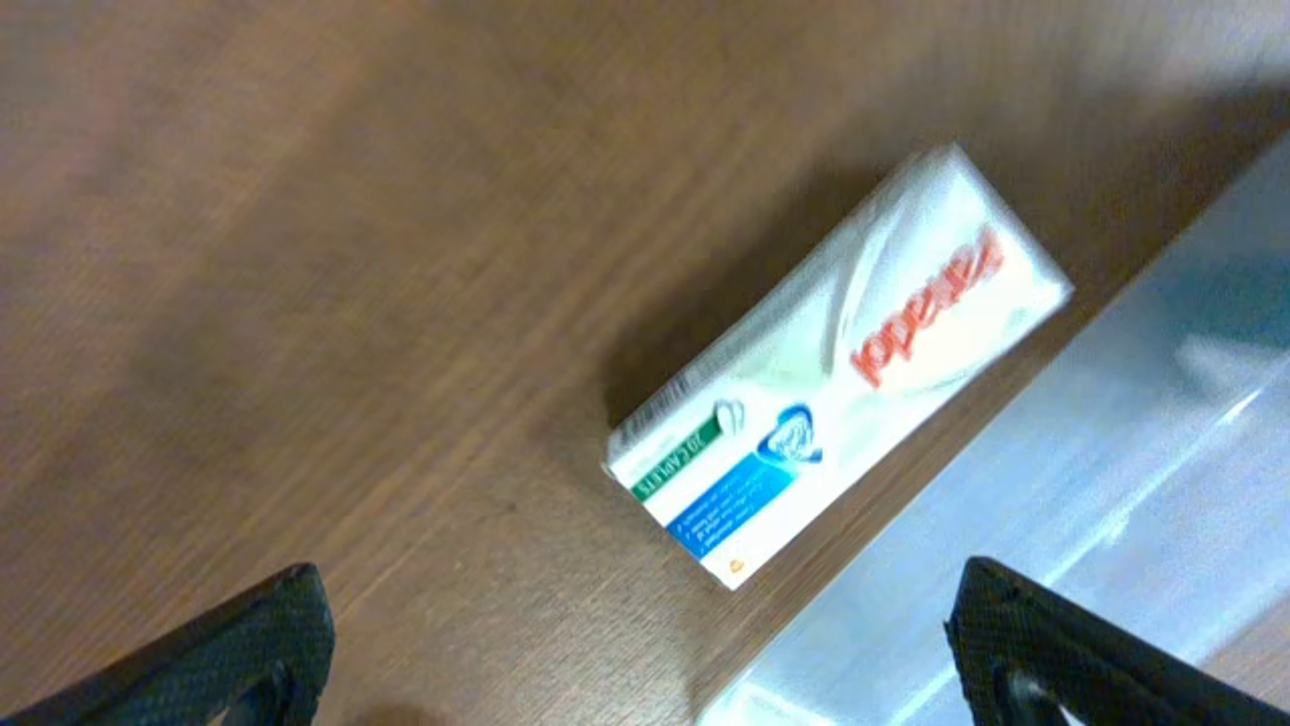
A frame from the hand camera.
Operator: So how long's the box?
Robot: about 0.120 meters
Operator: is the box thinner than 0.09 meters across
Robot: yes
